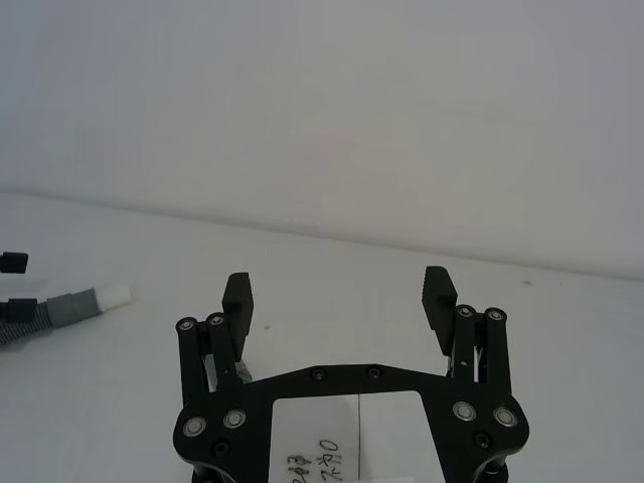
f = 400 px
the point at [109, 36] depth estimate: 426 mm
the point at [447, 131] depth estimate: 399 mm
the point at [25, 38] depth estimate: 442 mm
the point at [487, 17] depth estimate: 348 mm
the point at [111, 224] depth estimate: 491 mm
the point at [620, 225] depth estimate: 413 mm
